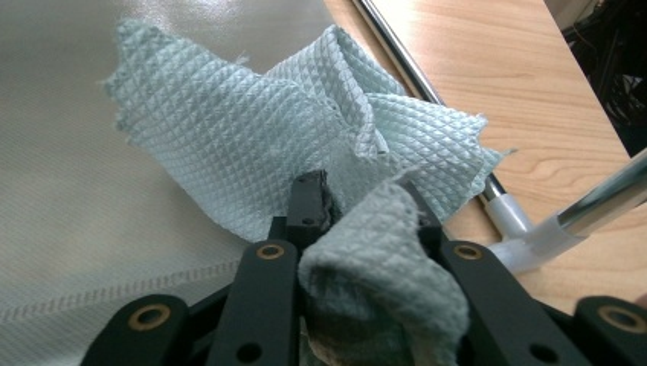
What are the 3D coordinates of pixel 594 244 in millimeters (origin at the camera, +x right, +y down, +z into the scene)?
(108, 25, 131)

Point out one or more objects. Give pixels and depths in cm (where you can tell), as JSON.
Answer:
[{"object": "clear plastic corner joint", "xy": [527, 235]}, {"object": "pale green waffle-weave cloth", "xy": [252, 144], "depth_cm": 9.2}]

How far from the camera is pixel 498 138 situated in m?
0.16

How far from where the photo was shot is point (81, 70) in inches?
6.25

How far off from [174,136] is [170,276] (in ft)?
0.15

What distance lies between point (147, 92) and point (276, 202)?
0.04m

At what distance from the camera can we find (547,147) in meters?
0.16

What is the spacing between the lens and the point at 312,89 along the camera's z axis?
96 millimetres

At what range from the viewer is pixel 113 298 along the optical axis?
0.10 metres

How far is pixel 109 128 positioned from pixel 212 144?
0.08 meters

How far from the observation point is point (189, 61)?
0.08 metres

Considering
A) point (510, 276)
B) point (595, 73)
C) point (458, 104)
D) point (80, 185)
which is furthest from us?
point (595, 73)

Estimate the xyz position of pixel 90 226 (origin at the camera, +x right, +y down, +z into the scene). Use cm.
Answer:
(-8.0, 1.5, 11.3)

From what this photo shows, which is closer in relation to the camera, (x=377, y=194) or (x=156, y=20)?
(x=377, y=194)

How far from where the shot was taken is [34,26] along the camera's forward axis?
0.575 ft

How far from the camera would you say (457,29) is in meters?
0.22

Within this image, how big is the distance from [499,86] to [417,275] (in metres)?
0.17

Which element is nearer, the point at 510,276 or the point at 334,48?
the point at 510,276
